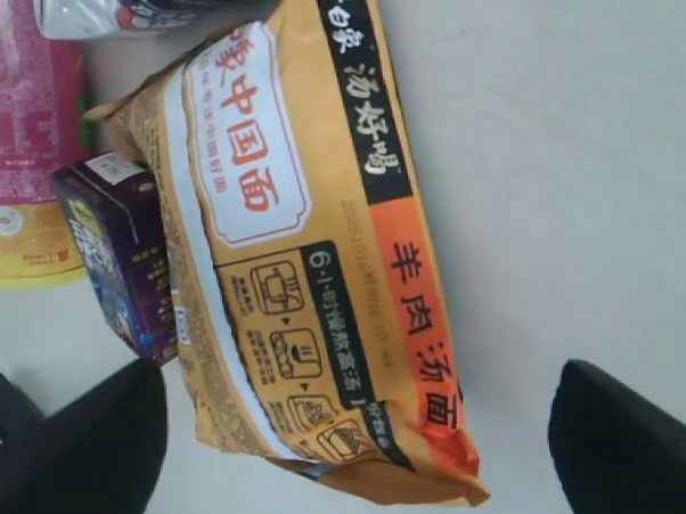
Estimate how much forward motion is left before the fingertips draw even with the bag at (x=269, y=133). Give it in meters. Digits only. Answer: 0.065
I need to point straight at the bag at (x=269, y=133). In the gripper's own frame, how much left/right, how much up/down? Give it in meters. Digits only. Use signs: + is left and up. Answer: [0.026, 0.046]
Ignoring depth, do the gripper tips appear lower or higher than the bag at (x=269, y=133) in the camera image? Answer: lower
